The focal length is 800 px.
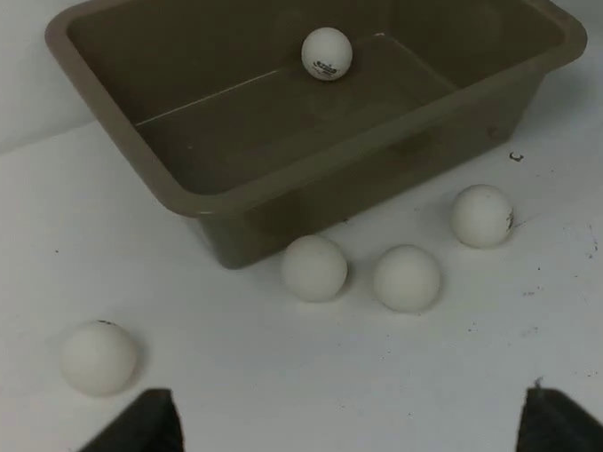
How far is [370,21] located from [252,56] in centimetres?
11.6

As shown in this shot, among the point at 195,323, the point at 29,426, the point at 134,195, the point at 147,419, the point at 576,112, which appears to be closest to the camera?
the point at 147,419

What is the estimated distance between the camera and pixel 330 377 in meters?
0.457

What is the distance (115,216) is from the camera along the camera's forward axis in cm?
55.1

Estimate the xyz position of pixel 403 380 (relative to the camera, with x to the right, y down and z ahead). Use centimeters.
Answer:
(5.9, 8.9, 45.6)

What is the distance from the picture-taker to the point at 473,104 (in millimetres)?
481

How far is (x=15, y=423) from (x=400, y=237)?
263mm

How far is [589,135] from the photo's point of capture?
61.8 centimetres

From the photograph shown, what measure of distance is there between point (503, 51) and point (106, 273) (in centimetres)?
32.1

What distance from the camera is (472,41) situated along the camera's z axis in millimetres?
607

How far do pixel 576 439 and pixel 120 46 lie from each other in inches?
20.06

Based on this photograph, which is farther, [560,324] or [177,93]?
[177,93]

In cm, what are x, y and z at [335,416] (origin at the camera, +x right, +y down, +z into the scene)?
(1.9, 10.5, 43.9)

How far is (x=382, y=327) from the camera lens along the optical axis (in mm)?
483

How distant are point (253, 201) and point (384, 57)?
295 mm

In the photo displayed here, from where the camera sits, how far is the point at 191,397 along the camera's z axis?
44.9 centimetres

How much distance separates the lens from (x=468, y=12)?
601mm

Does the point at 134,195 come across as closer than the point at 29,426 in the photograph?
No

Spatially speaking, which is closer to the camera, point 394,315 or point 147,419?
point 147,419

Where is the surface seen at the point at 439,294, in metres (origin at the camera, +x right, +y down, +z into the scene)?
(0.087, 0.043, 0.504)

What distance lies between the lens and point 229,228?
45.7 cm

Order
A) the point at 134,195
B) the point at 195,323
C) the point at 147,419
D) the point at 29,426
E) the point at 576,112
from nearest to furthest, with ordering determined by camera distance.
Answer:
the point at 147,419, the point at 29,426, the point at 195,323, the point at 134,195, the point at 576,112

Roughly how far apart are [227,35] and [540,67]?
0.233 metres
